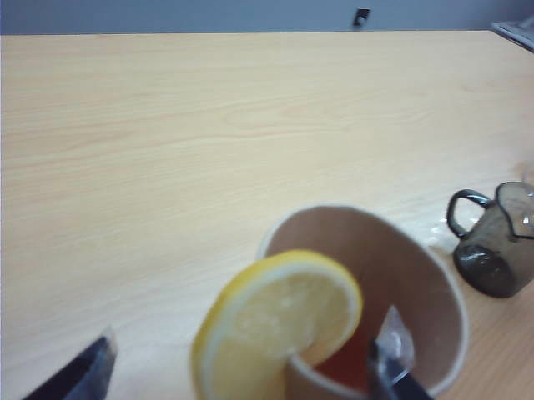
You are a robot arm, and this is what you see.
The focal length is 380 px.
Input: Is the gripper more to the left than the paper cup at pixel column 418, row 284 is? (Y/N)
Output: Y
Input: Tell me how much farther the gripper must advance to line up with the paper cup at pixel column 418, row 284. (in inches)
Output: The paper cup at pixel column 418, row 284 is 1.9 in ahead.
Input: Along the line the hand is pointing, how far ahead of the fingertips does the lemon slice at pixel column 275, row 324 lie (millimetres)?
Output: Estimated 10 mm.
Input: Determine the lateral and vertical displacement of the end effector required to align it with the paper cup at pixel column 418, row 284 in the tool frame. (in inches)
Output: It's 2.6 in to the right and 0.8 in down.
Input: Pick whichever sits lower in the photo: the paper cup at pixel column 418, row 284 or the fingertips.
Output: The fingertips are lower in the photo.
